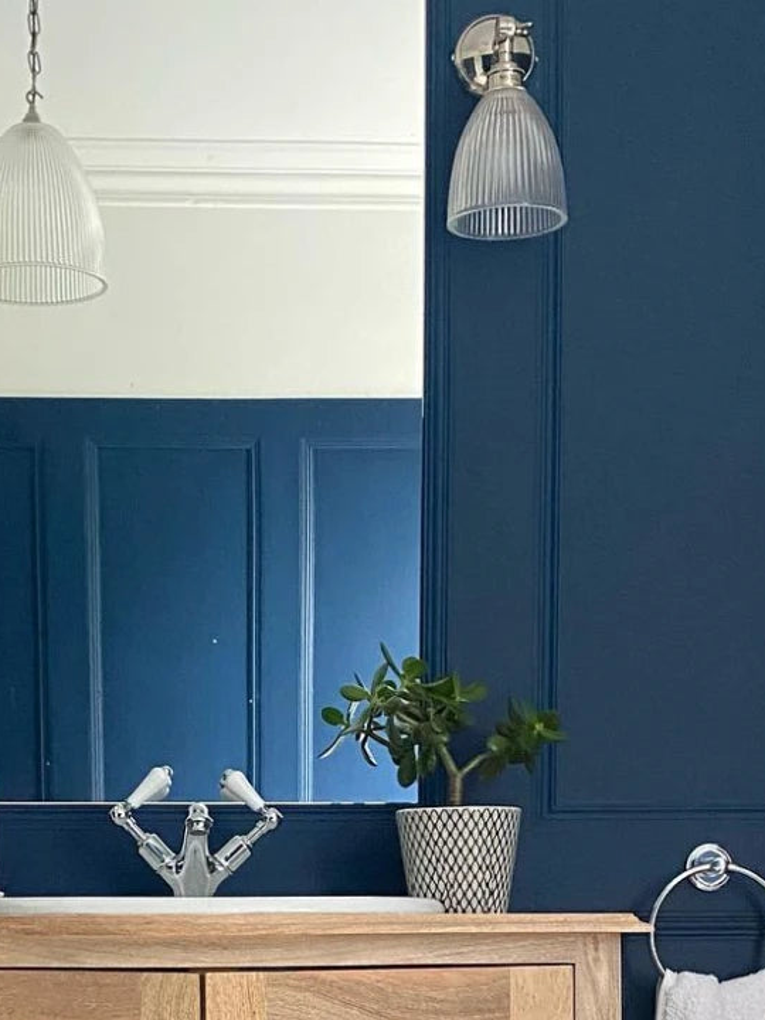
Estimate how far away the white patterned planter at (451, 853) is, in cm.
237.1
